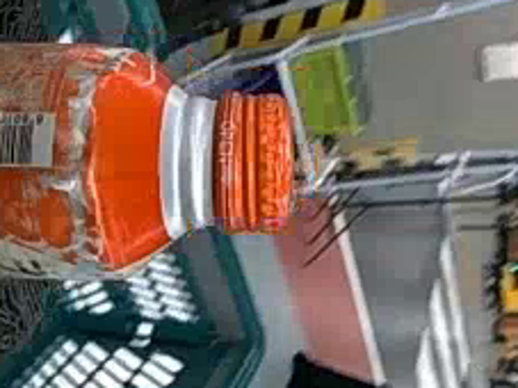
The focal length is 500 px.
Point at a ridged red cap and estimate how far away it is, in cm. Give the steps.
Position in the image: (254, 133)
Endpoints: (254, 97), (254, 231)
Size in the image = 231 - 97 = 134 px
True size ≈ 3.8 cm
Depth = focal length × true size / size in the image = 500 × 3.8 / 134 = 14.2 cm
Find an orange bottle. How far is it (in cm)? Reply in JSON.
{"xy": [26, 160], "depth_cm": 12.3}
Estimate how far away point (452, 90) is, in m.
1.92
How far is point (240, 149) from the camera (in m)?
0.13
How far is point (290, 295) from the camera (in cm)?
314.3
